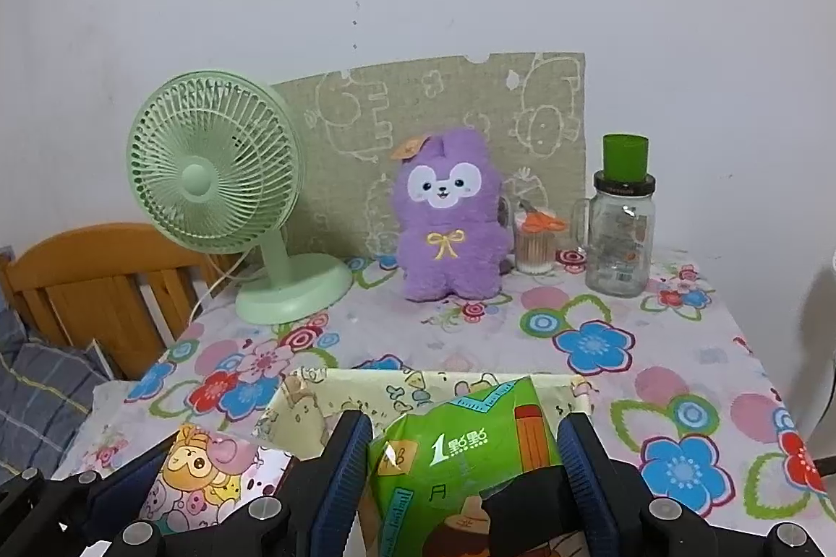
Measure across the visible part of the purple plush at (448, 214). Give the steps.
Actual size ≈ 12.0 cm
Edge pixels: (399, 218), (498, 211)
Apparent size = sqrt((498 - 399)^2 + (218 - 211)^2) = 99 px
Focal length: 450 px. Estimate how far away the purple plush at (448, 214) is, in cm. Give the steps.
Depth = focal length * actual size / apparent size = 450 * 12.0 / 99 = 54.5 cm
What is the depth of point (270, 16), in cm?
48.4
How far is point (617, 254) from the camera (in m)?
0.48
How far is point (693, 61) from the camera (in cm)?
47.3
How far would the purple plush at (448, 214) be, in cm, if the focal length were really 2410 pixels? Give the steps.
Depth = focal length * actual size / apparent size = 2410 * 12.0 / 99 = 292.1 cm
